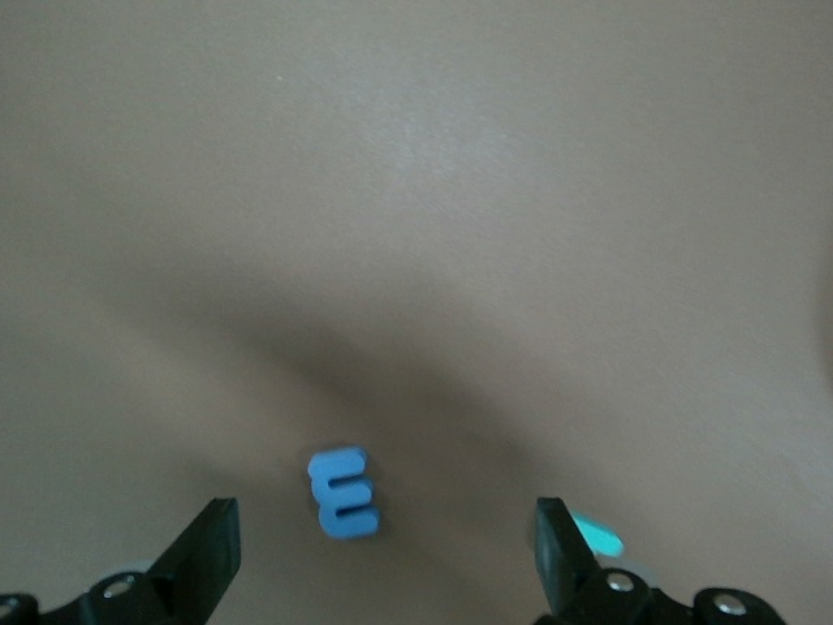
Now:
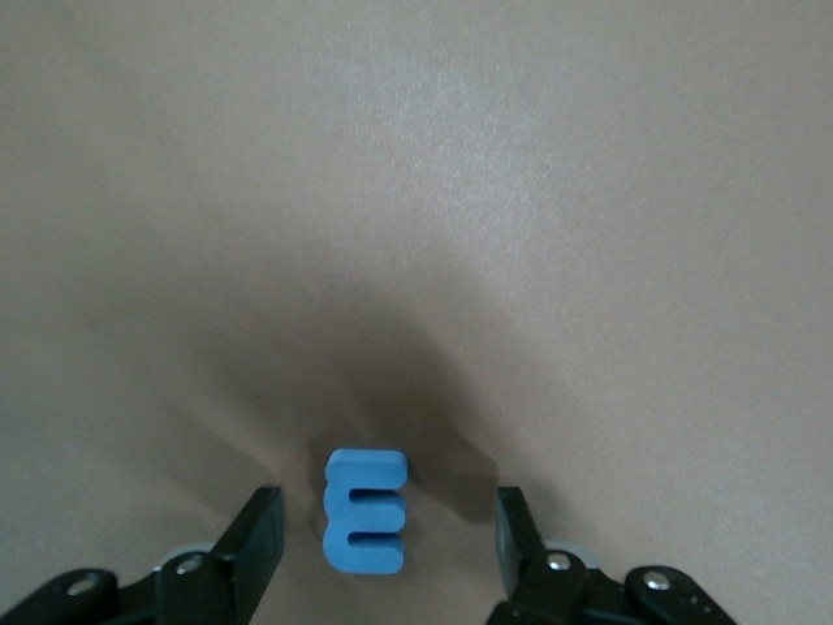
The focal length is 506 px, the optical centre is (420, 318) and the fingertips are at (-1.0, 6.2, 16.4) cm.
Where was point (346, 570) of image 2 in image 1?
[339, 536]
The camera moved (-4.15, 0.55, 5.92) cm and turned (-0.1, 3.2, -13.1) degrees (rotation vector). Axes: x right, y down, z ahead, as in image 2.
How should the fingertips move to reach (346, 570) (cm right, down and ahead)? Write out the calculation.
In image 1: (339, 536)
Lens distortion: small
Corrected for the turn = (339, 536) rotated by (0.1, -3.2, 13.1) degrees = (262, 510)
Disparity in x = 262 - 346 = -84 px
Pixels from centre = 262 - 420 = -158 px
Depth = (focal length · move right - pixels from centre · move ahead) / disparity = (506 · (-4.15) - (-158) · 5.92) / (-84) = (-2099.9 - (-935.36)) / (-84) = -1164.54 / (-84) = 13.9 cm
Right of the camera = (x - centre x) · depth / focal length = (346 - 420) · 13.9 / 506 = -2.0 cm
Down from the camera = (y - centre y) · depth / focal length = (570 - 318) · 13.9 / 506 = 6.9 cm
From the fingertips = (right, down, depth) - fingertips = (-2.0, 6.9, 13.9) - (-1.0, 6.2, 16.4) = (-1.0, 0.7, -2.5) cm
If I closed now, would that point be between the fingertips? maybe
